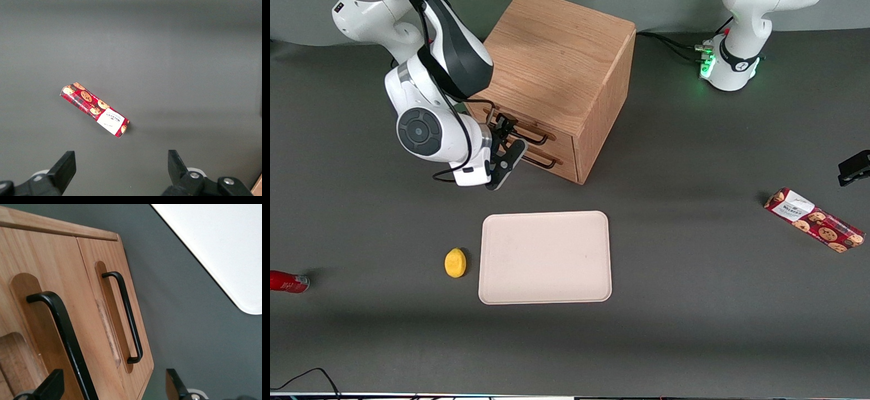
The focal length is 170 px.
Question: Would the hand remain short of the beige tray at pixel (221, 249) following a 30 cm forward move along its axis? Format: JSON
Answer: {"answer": false}

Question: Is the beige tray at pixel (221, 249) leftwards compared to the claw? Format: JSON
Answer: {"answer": false}

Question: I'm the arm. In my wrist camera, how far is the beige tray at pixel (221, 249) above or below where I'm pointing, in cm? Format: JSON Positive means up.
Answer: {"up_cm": 14.9}

